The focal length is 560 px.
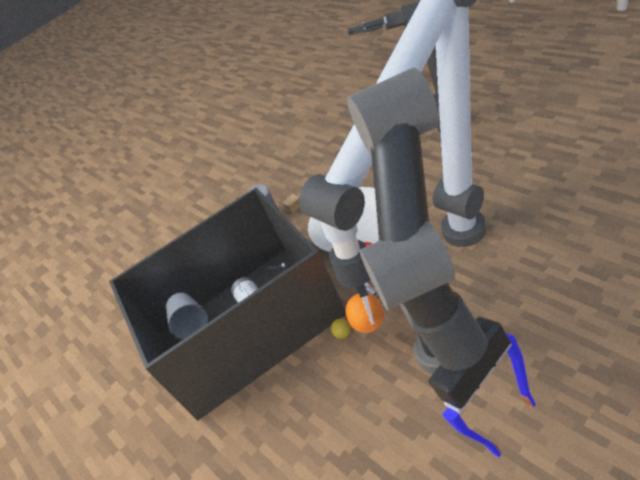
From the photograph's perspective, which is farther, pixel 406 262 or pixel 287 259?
pixel 287 259

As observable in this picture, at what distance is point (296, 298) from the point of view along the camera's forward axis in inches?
45.55

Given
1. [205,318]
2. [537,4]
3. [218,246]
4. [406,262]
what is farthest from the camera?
[537,4]

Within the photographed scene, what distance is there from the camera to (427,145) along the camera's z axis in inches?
62.76

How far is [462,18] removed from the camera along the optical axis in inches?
38.75

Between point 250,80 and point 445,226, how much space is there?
121.7 centimetres

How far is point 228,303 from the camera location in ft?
4.598

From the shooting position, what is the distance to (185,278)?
1353mm

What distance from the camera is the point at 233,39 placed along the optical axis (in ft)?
8.302

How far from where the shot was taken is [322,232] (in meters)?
1.465

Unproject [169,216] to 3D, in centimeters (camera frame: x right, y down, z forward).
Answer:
(-47.2, -7.4, 174.0)

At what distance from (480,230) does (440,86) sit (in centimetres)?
36.5

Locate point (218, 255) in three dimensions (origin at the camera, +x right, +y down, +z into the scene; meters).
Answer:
(-0.250, 0.038, 1.369)

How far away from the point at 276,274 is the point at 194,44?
1.650 meters

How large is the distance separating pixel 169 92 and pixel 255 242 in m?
1.232

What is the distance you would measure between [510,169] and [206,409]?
943 mm

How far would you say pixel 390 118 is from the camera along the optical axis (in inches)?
22.31

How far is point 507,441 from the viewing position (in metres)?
0.973

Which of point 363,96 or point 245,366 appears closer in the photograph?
point 363,96

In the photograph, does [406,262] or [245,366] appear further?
[245,366]

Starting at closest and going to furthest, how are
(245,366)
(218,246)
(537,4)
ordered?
(245,366) < (218,246) < (537,4)

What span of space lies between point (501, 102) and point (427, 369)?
2.965 ft

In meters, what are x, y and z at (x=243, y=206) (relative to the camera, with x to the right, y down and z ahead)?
(-0.184, -0.080, 1.332)
